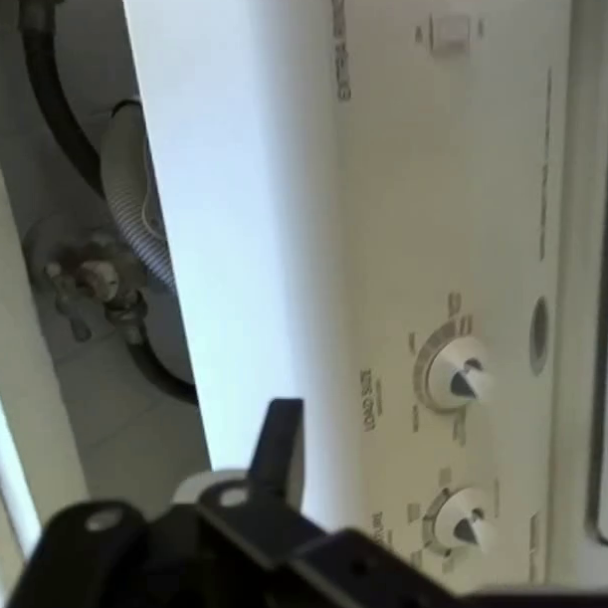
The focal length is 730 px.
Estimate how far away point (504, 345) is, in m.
0.399
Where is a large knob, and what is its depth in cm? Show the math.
Pixel: (458, 377)
Edges: (426, 381), (486, 365)
Apparent size = sqrt((486 - 426)^2 + (381 - 365)^2) = 62 px
Physical size: about 3.4 cm
Depth = focal length * physical size / apparent size = 730 * 3.4 / 62 = 40.0 cm
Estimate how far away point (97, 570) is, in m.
0.096
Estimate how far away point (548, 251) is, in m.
0.396
